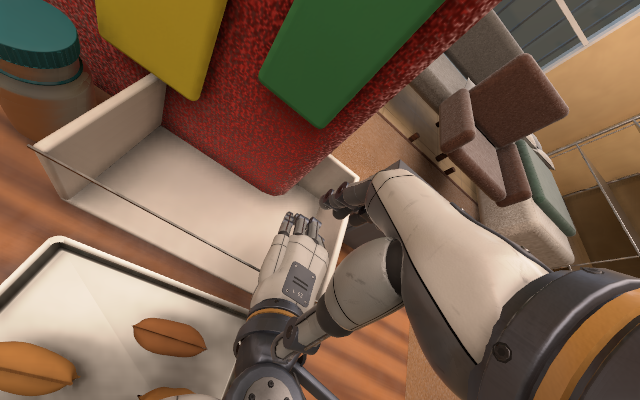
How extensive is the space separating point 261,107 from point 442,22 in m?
0.23

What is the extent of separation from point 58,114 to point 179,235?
0.20m

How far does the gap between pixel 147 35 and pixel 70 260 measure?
11.31 inches

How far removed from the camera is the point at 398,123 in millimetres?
2638

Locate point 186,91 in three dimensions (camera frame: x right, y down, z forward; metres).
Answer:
(-0.177, -0.144, 0.327)

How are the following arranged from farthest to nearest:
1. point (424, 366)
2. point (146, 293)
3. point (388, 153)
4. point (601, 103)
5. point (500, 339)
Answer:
point (601, 103) > point (388, 153) > point (424, 366) > point (146, 293) > point (500, 339)

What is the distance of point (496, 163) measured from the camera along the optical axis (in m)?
2.21

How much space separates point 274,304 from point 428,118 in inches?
137.60

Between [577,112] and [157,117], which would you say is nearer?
[157,117]

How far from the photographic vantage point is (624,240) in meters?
3.04

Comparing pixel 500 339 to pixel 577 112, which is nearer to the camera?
pixel 500 339

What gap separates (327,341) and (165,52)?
1.670 feet

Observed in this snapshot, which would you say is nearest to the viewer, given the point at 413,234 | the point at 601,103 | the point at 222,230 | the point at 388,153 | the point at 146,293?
the point at 413,234

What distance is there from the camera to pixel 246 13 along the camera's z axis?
0.26 metres

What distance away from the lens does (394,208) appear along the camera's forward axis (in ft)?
0.35

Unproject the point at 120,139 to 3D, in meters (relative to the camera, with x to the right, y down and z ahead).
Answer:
(-0.277, -0.084, 0.342)

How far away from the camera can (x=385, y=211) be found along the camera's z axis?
0.11m

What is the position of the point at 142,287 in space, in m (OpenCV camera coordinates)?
(-0.241, 0.119, 0.334)

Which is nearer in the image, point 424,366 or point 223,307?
point 223,307

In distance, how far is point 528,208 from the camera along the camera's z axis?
2332 millimetres

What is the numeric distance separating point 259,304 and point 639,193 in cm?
511.4

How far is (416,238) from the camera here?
8.8cm

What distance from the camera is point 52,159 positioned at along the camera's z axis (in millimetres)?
236
